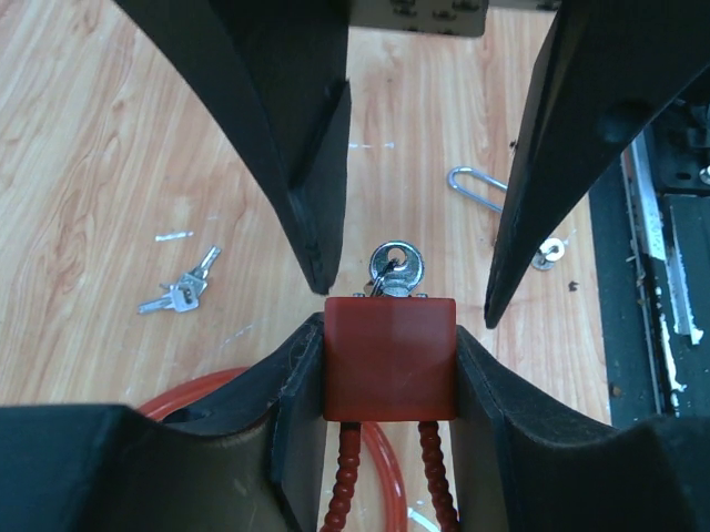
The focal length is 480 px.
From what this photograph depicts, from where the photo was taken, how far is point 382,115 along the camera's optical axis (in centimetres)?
37.8

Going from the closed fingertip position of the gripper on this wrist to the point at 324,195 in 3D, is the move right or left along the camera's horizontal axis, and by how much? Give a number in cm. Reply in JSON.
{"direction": "left", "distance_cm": 1.9}

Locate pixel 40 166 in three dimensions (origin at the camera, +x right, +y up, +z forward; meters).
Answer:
(-0.240, 0.076, 0.385)

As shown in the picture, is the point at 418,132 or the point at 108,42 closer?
the point at 418,132

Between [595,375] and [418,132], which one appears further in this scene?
[418,132]

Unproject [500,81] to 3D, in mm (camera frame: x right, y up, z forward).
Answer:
(119, 151, 383)

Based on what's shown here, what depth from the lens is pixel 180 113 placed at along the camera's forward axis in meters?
0.395

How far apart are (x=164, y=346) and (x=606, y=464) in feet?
1.034

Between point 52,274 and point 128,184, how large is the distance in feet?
0.268

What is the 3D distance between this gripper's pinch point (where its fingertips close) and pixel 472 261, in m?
0.189

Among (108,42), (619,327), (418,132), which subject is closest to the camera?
(619,327)

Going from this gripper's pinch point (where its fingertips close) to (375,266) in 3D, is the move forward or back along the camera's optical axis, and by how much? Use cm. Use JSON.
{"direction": "back", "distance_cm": 1.9}

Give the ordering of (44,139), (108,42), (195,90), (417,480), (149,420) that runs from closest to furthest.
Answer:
1. (149,420)
2. (195,90)
3. (417,480)
4. (44,139)
5. (108,42)

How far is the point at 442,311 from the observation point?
4.63 inches

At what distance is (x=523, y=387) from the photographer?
0.090 meters

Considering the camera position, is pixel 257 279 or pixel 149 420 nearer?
pixel 149 420

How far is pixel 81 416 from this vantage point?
0.116ft

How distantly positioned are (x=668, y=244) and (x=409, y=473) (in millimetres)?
235

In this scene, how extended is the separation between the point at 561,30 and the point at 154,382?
304mm

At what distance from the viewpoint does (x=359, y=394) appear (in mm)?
114

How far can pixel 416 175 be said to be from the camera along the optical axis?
35.4 centimetres

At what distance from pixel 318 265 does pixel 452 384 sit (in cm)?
5.0

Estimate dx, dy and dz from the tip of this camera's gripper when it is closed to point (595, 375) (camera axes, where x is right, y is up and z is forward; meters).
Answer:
(0.138, -0.048, 0.137)

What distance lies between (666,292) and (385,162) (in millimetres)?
216

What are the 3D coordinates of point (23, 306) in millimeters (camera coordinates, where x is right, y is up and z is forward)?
(-222, -27, 338)

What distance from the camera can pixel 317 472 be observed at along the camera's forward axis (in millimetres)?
114

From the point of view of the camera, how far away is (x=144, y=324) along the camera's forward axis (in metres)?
0.325
